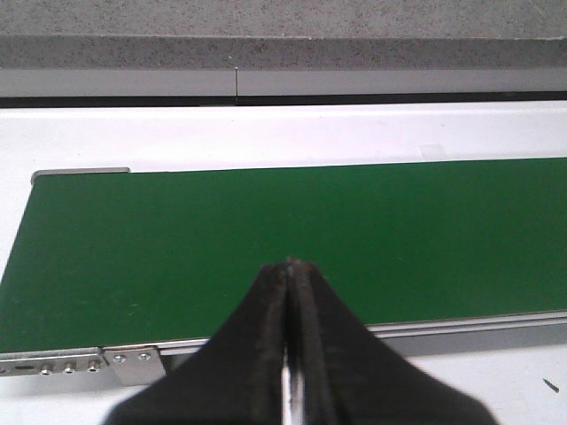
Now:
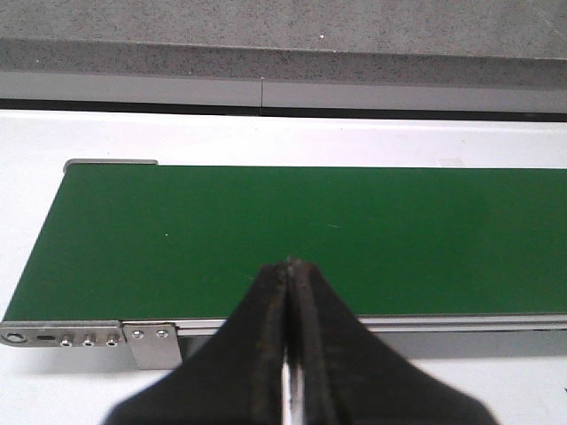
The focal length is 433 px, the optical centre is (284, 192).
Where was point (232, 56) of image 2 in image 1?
[203, 46]
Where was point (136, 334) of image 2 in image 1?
[118, 358]
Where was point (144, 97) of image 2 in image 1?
[112, 91]
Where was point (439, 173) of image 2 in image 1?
[420, 167]
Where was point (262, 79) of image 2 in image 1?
[236, 68]
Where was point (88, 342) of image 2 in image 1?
[68, 370]
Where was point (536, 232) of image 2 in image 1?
[516, 227]
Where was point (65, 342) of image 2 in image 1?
[44, 371]
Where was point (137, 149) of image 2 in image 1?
[108, 148]
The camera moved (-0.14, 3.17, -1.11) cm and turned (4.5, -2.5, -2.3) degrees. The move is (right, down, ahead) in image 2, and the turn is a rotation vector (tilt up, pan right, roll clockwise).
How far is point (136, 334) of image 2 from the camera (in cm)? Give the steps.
Same point in image 1: (118, 358)
Lens distortion: small
Corrected for the turn = (118, 358) rotated by (-4.5, 2.5, 2.3) degrees = (127, 389)
Shift in y = 389 - 334 = 55 px
Pixels from centre = 389 - 192 = 197 px
Depth = (focal length * move down - pixels from centre * move ahead) / shift = (433 * 3.17 - 197 * (-1.11)) / 55 = (1372.61 - (-218.67)) / 55 = 1591.28 / 55 = 28.9 cm
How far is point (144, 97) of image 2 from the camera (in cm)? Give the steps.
Same point in image 1: (112, 91)
Lens distortion: small
Corrected for the turn = (112, 91) rotated by (-4.5, 2.5, 2.3) degrees = (139, 121)
Shift in y = 121 - 97 = 24 px
Pixels from centre = 121 - 192 = -71 px
Depth = (focal length * move down - pixels from centre * move ahead) / shift = (433 * 3.17 - (-71) * (-1.11)) / 24 = (1372.61 - 78.81) / 24 = 1293.8 / 24 = 53.9 cm
